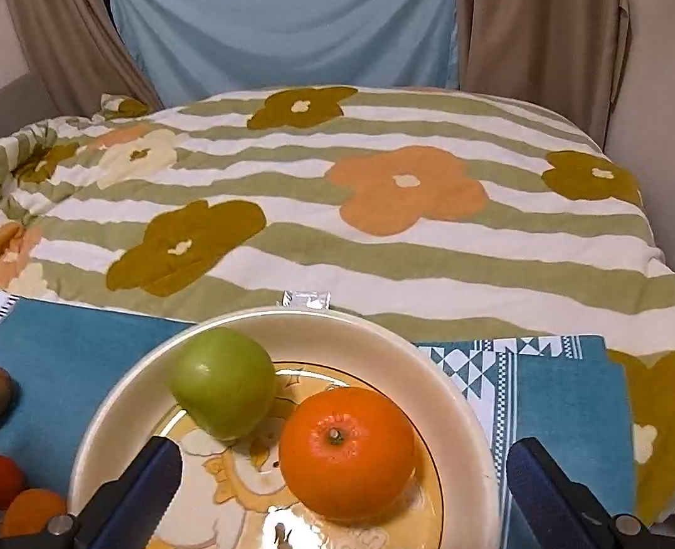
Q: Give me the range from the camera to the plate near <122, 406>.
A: 17.5 cm
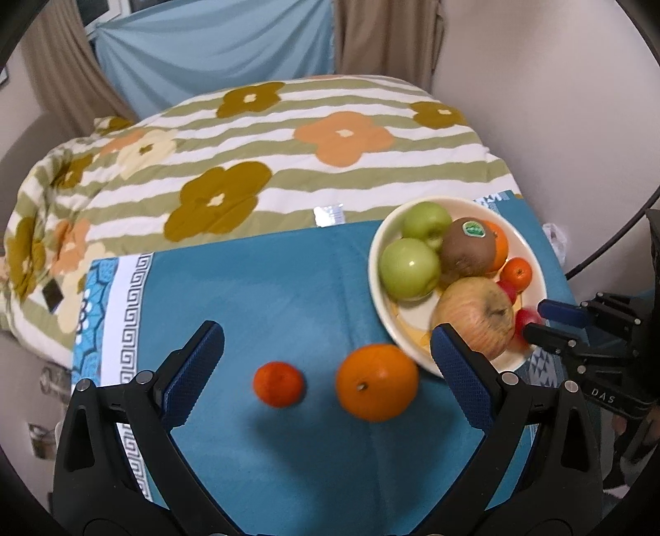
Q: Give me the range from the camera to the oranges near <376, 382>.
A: 14.9 cm
